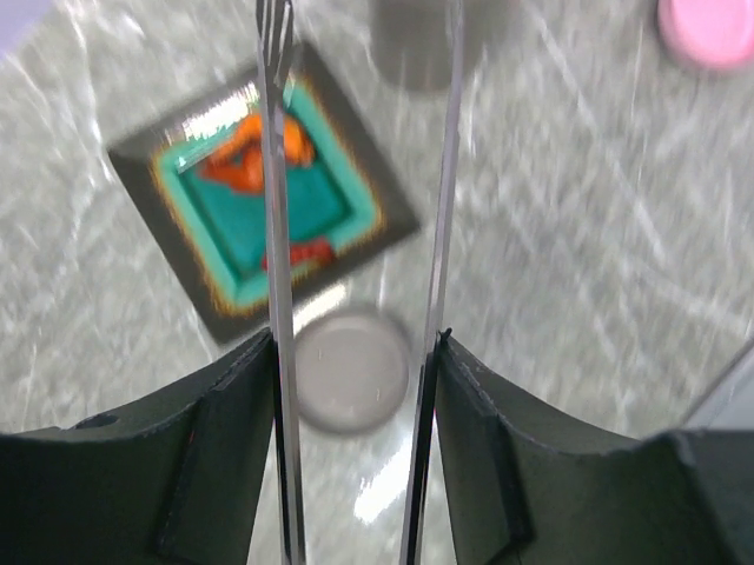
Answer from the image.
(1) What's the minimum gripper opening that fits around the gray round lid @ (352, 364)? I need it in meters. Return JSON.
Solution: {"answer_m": 0.099}
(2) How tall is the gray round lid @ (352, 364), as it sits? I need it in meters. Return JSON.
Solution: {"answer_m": 0.020}
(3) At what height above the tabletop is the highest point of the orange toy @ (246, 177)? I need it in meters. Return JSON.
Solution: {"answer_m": 0.026}
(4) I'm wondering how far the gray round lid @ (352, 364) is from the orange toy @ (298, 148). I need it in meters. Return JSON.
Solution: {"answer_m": 0.194}
